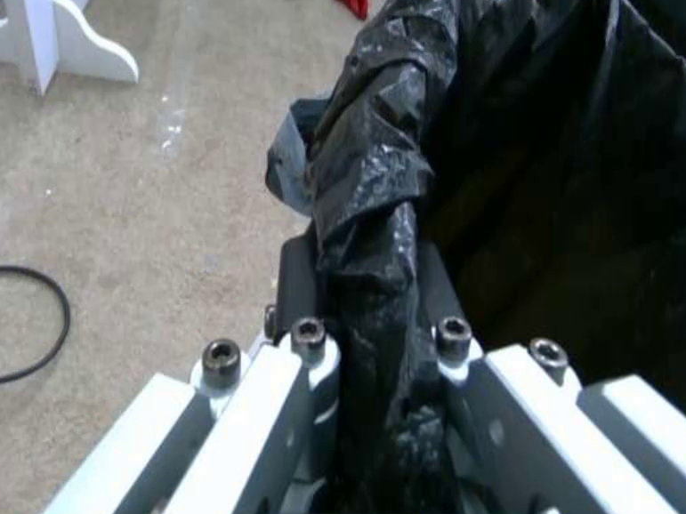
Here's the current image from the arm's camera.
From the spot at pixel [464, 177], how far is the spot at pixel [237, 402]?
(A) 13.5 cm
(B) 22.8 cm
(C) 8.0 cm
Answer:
(A) 13.5 cm
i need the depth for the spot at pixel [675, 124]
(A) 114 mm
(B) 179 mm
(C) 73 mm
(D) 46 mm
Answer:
(B) 179 mm
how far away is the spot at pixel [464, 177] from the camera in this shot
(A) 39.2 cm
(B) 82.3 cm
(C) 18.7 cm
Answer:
(C) 18.7 cm
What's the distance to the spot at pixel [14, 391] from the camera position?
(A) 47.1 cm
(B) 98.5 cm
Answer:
(A) 47.1 cm
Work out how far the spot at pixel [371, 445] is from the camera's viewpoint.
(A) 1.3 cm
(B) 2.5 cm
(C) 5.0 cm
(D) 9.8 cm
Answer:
(D) 9.8 cm
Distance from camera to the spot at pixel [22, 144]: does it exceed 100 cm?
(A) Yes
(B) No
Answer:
(B) No
